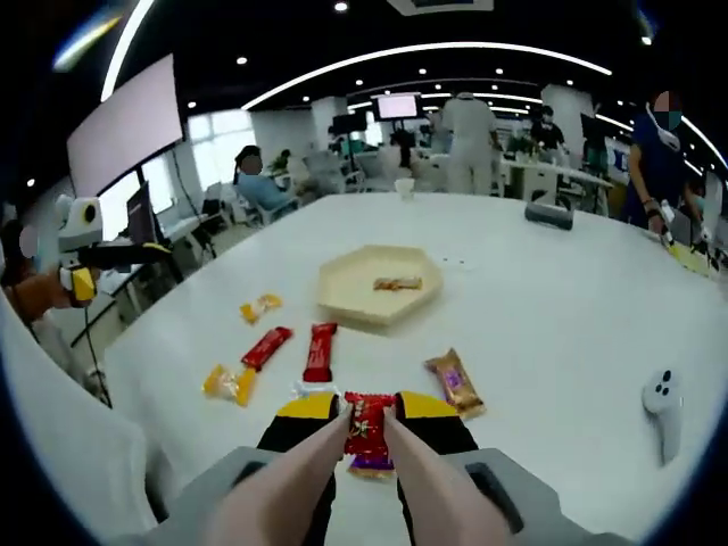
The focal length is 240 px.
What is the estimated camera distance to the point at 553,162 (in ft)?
7.803

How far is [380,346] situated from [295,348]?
117mm

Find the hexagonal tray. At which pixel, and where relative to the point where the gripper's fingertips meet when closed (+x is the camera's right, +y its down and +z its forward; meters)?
(379, 287), offset (0.007, -0.047, 0.272)

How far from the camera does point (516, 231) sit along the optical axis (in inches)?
21.24

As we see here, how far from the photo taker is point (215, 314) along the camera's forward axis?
0.408 meters

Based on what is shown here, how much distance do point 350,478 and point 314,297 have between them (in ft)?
0.992

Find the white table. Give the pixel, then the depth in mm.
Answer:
(546, 307), 300 mm

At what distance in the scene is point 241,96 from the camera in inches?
136.86

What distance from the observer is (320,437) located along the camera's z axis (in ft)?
0.214

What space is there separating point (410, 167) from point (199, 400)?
97.42 inches

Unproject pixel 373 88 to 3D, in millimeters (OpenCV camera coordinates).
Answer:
(136, -4980, 4713)

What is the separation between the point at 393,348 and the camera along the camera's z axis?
11.55 inches

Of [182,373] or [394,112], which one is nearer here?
[182,373]

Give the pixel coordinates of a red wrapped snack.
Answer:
[367, 423]

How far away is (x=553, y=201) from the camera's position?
1.774 ft

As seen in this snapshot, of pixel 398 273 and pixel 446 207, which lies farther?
pixel 446 207

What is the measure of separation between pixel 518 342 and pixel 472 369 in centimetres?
7.8

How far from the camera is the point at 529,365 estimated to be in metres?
0.229

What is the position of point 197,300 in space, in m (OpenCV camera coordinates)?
(-0.405, 0.045, 0.465)
